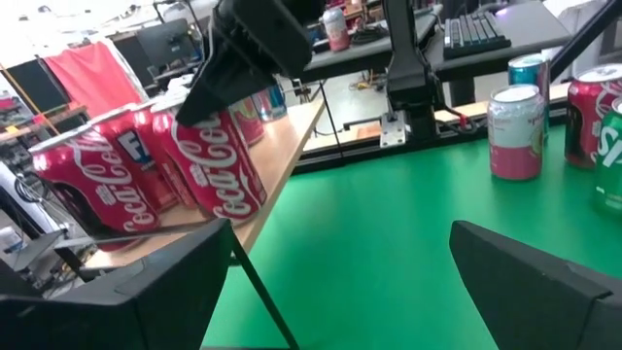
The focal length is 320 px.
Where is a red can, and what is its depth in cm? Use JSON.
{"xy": [595, 88], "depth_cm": 37.0}
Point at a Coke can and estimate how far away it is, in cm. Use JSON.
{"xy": [81, 168], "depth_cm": 27.8}
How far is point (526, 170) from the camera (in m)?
0.432
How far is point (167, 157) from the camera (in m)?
0.322
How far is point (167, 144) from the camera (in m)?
0.261
